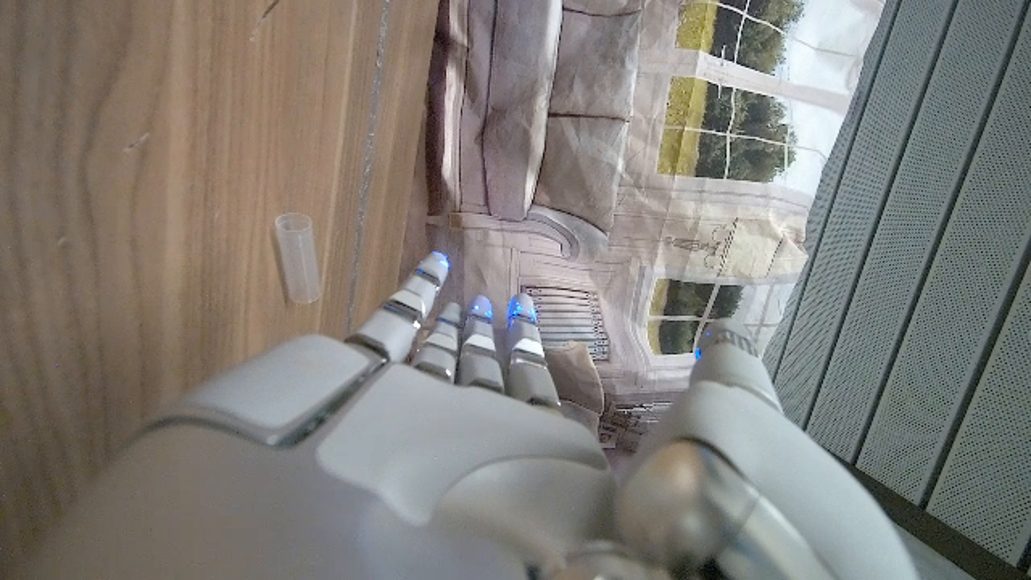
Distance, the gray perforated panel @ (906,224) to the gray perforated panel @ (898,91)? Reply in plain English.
I'd say 47.6 cm.

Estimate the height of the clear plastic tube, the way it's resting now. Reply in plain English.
I'd say 1.9 cm.

